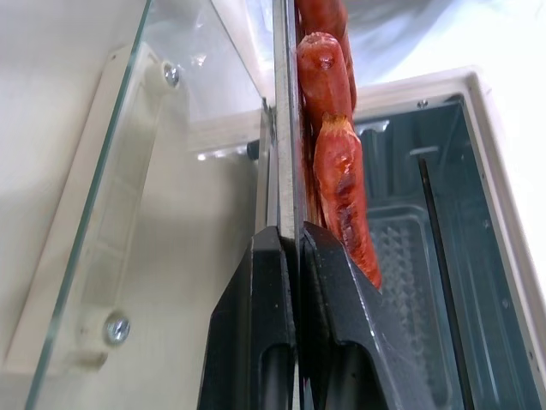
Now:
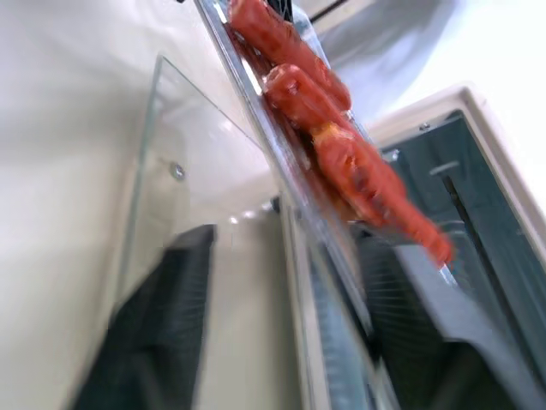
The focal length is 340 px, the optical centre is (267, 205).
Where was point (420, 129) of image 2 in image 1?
[418, 104]
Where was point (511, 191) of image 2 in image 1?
[491, 184]
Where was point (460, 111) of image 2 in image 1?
[461, 95]
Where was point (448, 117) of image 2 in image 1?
[447, 100]
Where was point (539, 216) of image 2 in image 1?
[511, 212]
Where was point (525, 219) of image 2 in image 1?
[498, 212]
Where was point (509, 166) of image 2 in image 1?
[496, 160]
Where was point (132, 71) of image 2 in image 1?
out of view
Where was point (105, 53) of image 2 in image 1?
out of view
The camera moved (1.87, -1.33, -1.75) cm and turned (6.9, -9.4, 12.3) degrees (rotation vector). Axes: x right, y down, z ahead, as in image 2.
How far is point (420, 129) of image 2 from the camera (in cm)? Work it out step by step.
Same point in image 1: (418, 104)
Lens distortion: small
Corrected for the turn = (418, 104) rotated by (-6.9, 9.4, -12.3) degrees = (460, 103)
Shift in x = 460 - 420 = 40 px
Pixels from centre = 460 - 267 = 193 px
Depth = (focal length × move right - pixels from centre × move ahead) / shift = (340 × 1.87 - 193 × (-1.75)) / 40 = (635.8 - (-337.75)) / 40 = 973.55 / 40 = 24.3 cm
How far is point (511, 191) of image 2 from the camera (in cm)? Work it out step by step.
Same point in image 1: (491, 184)
Lens distortion: small
Corrected for the turn = (491, 184) rotated by (-6.9, 9.4, -12.3) degrees = (572, 165)
Shift in x = 572 - 511 = 61 px
Pixels from centre = 572 - 267 = 305 px
Depth = (focal length × move right - pixels from centre × move ahead) / shift = (340 × 1.87 - 305 × (-1.75)) / 61 = (635.8 - (-533.75)) / 61 = 1169.55 / 61 = 19.2 cm
